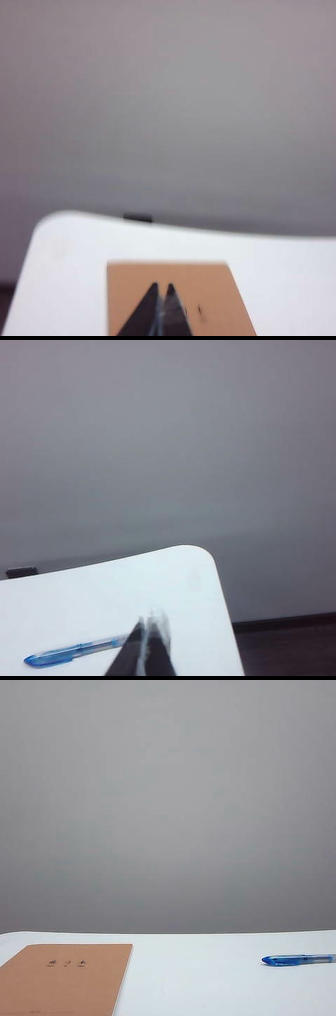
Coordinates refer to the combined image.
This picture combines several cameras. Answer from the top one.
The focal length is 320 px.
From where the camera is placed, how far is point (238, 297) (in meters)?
0.437

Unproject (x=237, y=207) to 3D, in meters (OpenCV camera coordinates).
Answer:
(0.219, 0.125, 0.984)

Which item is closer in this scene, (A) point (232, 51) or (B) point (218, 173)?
(A) point (232, 51)

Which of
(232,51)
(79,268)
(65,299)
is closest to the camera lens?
(65,299)

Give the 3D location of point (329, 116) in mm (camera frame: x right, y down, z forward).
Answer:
(436, -139, 833)

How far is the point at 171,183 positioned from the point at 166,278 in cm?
47.8

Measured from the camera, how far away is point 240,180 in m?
0.923

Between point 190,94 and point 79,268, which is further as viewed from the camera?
point 190,94

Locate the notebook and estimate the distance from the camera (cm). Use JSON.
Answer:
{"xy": [200, 287], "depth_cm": 43.8}

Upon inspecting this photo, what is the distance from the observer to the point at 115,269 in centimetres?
43.3

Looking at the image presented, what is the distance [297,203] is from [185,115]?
0.503 meters

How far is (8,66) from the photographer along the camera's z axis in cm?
68.5

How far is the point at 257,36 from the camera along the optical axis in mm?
698

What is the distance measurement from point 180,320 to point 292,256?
0.518 m

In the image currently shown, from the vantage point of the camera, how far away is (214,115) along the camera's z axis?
0.794m

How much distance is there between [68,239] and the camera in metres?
0.464

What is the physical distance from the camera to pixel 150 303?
3.40 inches

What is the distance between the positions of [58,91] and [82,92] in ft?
0.167
